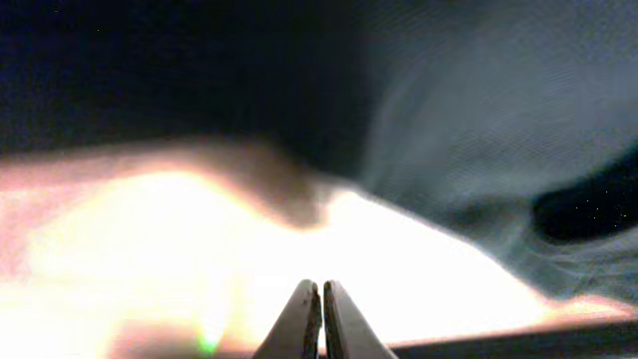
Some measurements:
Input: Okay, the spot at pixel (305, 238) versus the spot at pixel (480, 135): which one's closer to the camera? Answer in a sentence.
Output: Looking at the spot at pixel (305, 238) and the spot at pixel (480, 135), what sits nearer the lens is the spot at pixel (480, 135).
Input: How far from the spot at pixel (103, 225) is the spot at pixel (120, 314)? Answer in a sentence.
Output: The distance from the spot at pixel (120, 314) to the spot at pixel (103, 225) is 8.5cm.
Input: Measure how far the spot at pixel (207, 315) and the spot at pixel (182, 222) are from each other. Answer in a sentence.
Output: The real-world distance between the spot at pixel (207, 315) and the spot at pixel (182, 222) is approximately 8.4cm.
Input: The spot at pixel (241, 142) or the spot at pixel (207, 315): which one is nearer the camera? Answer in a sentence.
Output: From the camera's viewpoint, the closer of the spot at pixel (241, 142) and the spot at pixel (207, 315) is the spot at pixel (241, 142).
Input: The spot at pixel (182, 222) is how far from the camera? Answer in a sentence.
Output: The depth at the spot at pixel (182, 222) is 9.4cm.
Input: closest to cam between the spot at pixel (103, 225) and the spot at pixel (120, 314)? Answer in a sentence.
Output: Of the spot at pixel (103, 225) and the spot at pixel (120, 314), the camera is closer to the spot at pixel (103, 225).
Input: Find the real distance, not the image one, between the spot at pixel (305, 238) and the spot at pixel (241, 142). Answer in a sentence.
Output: Going straight from the spot at pixel (305, 238) to the spot at pixel (241, 142) covers 4.4cm.
